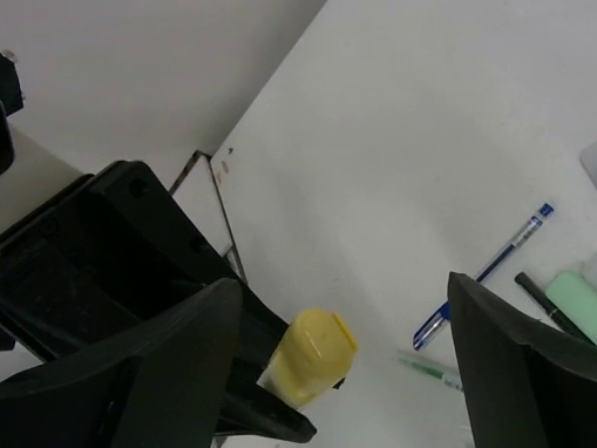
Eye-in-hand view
For alignment with the blue pen at [436, 323], would you move the gripper left or right? -> My answer: right.
